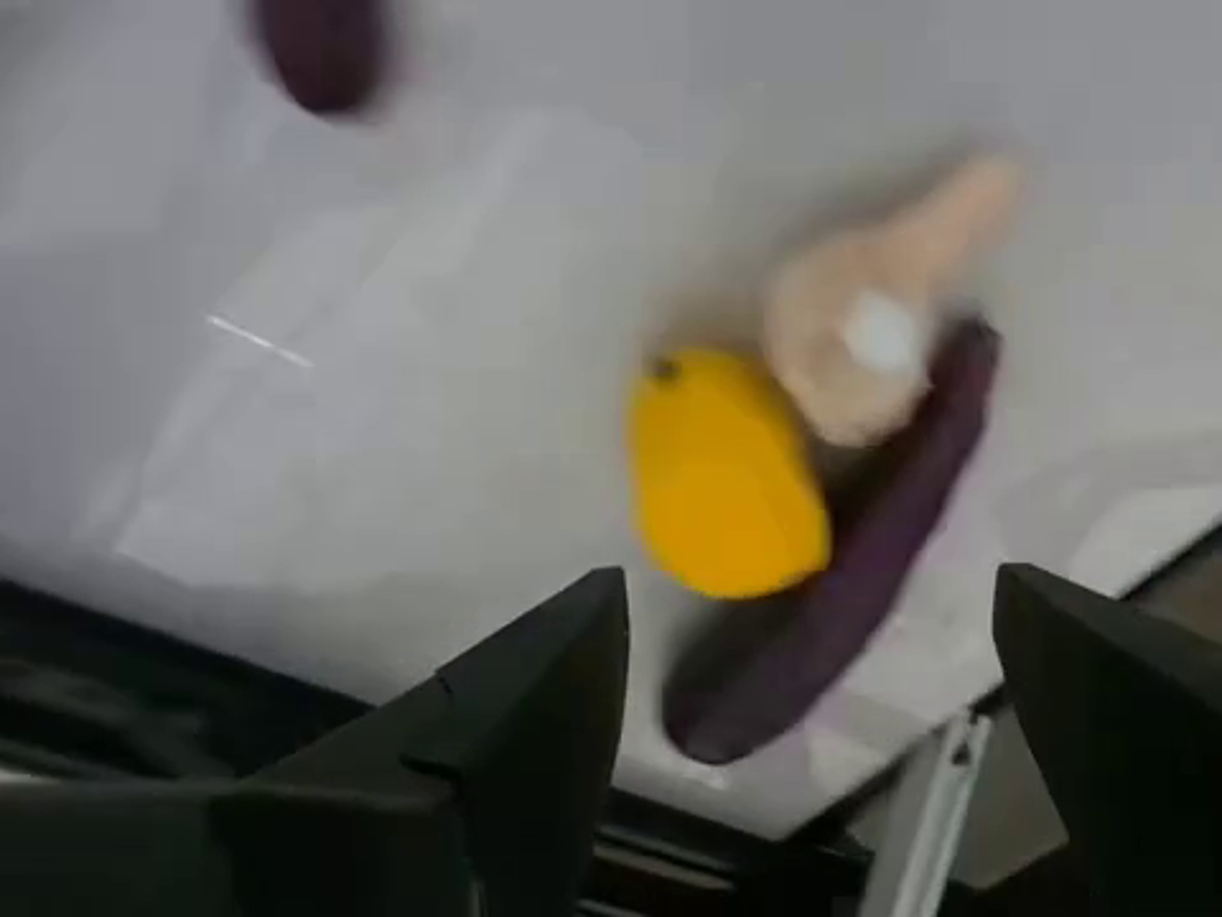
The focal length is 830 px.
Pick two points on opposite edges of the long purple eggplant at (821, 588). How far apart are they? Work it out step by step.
Real size ≈ 14.2 cm
Opposite edges: (683, 754), (995, 381)
Size in pixels = √((995 − 683)² + (754 − 381)²) = 486 px
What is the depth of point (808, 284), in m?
0.181
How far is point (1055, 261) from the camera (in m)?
0.203
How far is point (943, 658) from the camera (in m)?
0.289
